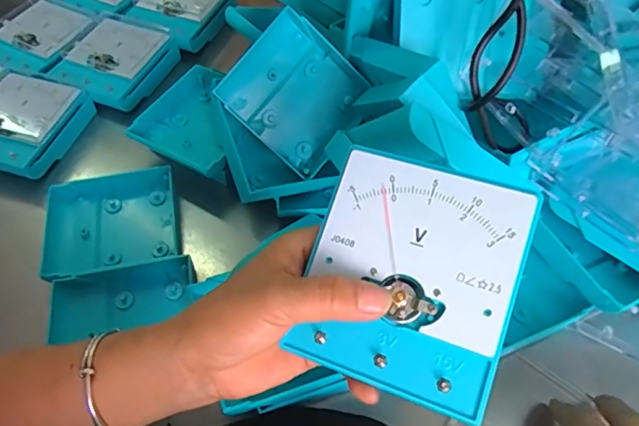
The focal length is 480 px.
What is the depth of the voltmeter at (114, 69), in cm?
55.8
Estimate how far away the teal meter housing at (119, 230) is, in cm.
44.5
